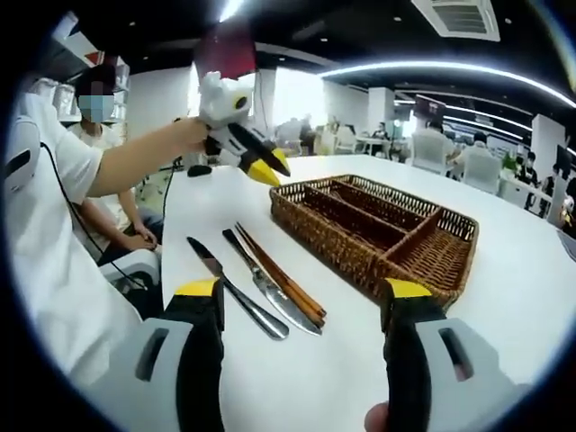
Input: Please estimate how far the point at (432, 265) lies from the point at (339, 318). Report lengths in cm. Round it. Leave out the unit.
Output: 16
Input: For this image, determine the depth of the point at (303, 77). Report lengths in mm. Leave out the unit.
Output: 4310
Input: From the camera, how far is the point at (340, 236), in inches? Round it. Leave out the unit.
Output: 9
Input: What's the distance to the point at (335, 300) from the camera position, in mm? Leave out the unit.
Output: 187
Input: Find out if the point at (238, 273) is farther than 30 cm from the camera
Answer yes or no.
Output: no
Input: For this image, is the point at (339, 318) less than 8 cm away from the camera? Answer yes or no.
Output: no
